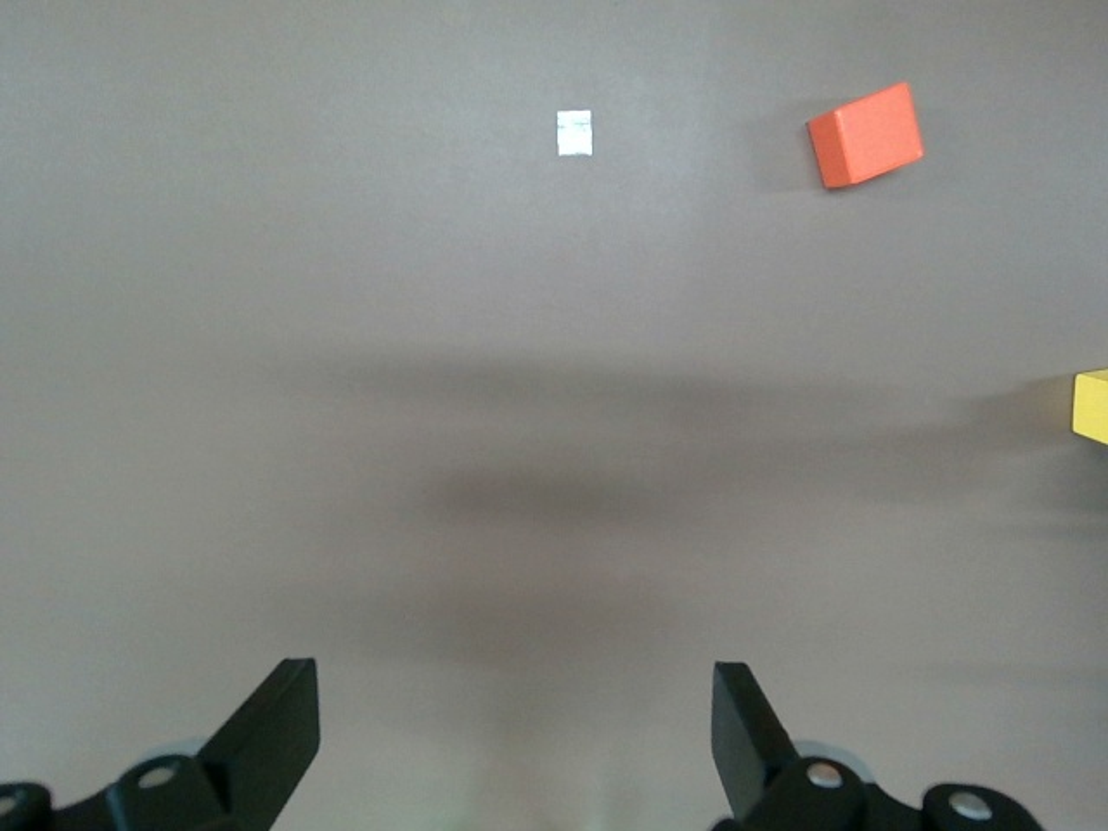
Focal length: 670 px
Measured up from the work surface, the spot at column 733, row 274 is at 0 centimeters.
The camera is 51 centimeters above the work surface.
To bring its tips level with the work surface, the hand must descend 37 centimeters.
